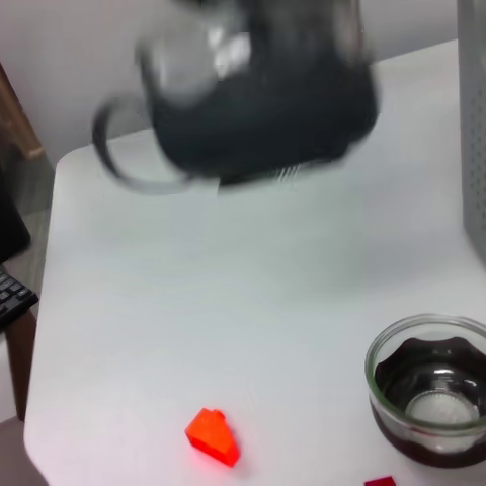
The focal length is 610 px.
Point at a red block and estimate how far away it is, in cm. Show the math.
Location: (210, 434)
Edges: (195, 419), (239, 454)
Apparent size = √((239 - 195)² + (454 - 419)²) = 56 px
Physical size ≈ 3.2 cm
Distance from the camera = focal length · physical size / apparent size = 610 · 3.2 / 56 = 34.9 cm
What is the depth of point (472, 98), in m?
0.361
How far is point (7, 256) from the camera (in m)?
0.759
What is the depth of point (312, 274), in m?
0.449
